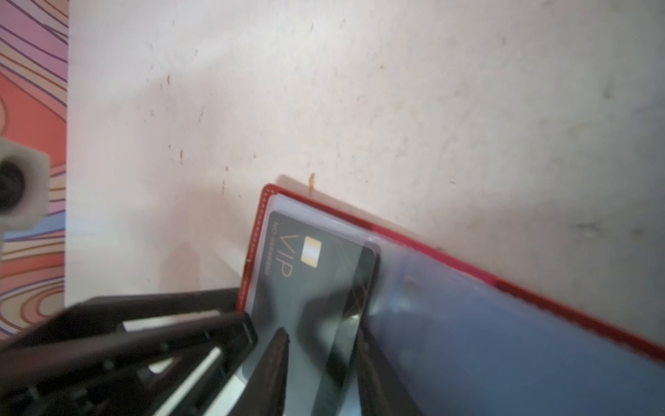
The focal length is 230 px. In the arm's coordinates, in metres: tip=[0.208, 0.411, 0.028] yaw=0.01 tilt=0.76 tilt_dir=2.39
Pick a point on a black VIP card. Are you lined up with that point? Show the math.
Black VIP card: pixel (317, 269)
Where the gripper would land if lowered straight down: (322, 335)
Error right in the image ≈ -0.003 m
Error up in the image ≈ 0.025 m
Image right, in the arm's axes = (cos(yaw), sin(yaw)) = (cos(0.01), sin(0.01)) = (1.000, 0.010)
Image up, in the arm's axes = (-sin(yaw), cos(yaw)) = (-0.010, 1.000)
Move = error right * image right + error up * image up = -0.003 * (1.000, 0.010) + 0.025 * (-0.010, 1.000) = (-0.003, 0.025) m
New position = tip + move = (0.208, 0.411) + (-0.003, 0.025) = (0.205, 0.436) m
Distance to move = sqrt((-0.003)^2 + 0.025^2) = 0.025 m
Lined up (within 0.02 m)? 0.025 >= 0.02, so no
